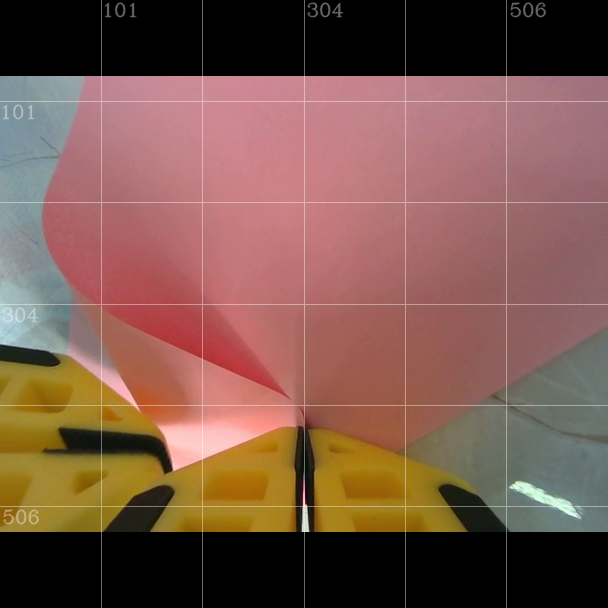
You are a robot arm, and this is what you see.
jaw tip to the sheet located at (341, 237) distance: 55 mm
